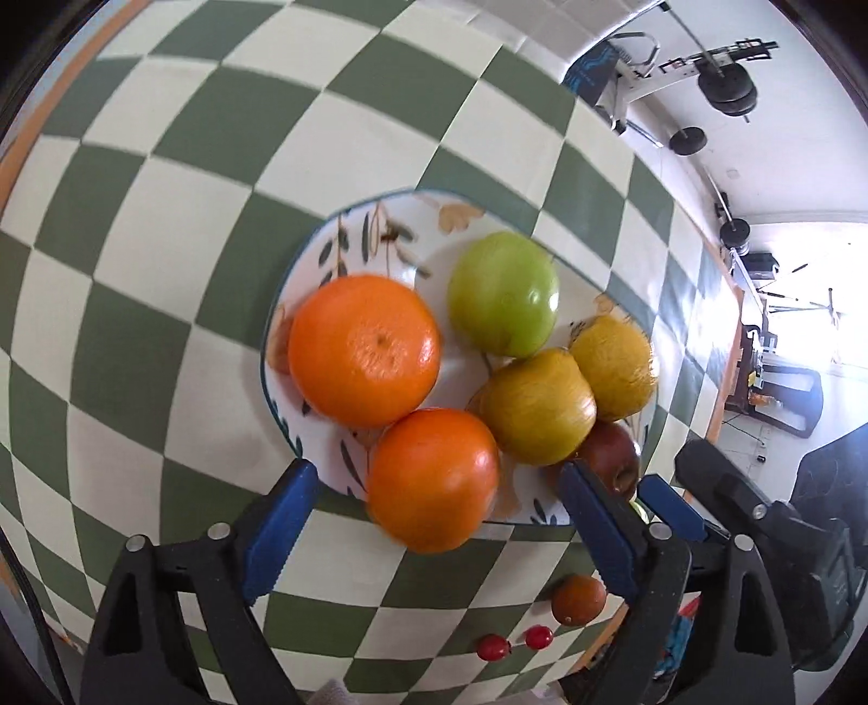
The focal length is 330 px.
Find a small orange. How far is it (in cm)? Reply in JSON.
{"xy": [363, 351], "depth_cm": 11.5}
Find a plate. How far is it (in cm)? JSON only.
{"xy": [411, 238], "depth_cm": 15.7}
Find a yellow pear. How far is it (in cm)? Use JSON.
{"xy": [537, 407], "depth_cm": 14.9}
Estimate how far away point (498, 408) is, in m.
0.16
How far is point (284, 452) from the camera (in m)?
0.16
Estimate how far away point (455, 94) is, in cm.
16.4
